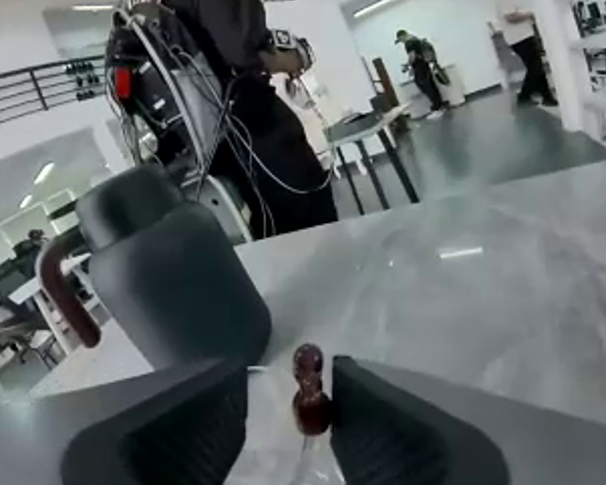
Query: camera to the surface at x=246, y=139 distance pls
Result: about 67.8 centimetres
Query: Is the distance from the camera to the surface at x=528, y=91 smaller than the distance from the camera to the surface at x=462, y=333? (yes/no)
Result: no
Query: What's the range from the camera to the surface at x=341, y=282?
Result: about 37.1 centimetres
Query: The surface at x=303, y=190 is how far from the camera?
Result: about 76.8 centimetres
Query: Which is nearer in depth, the surface at x=415, y=266 or the surface at x=542, y=159?
Result: the surface at x=415, y=266
Query: The surface at x=542, y=159 from the surface at x=415, y=266, distance?
Result: about 242.4 centimetres
